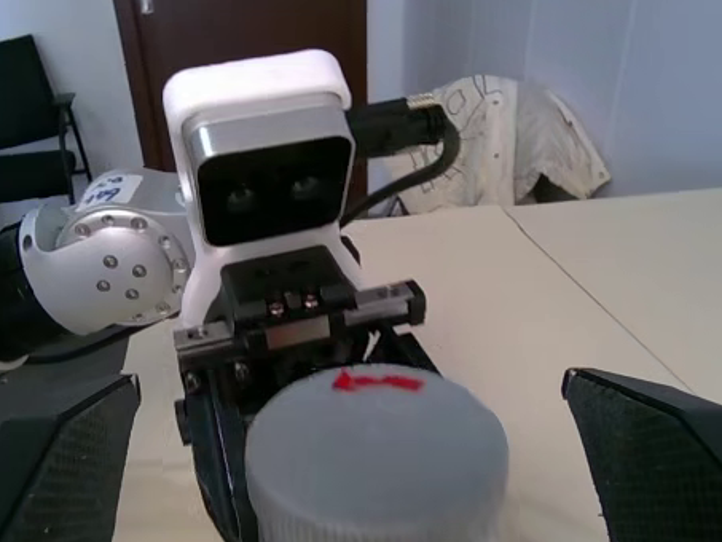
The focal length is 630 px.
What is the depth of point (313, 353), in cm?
18.7
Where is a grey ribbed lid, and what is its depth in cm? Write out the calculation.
Position in the image: (373, 472)
Endpoints: (247, 468), (506, 468)
Apparent size = 506 - 247 = 259 px
Real size: about 4.5 cm
Depth = focal length * real size / apparent size = 630 * 4.5 / 259 = 10.9 cm
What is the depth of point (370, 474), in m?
0.109
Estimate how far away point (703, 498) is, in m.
0.069
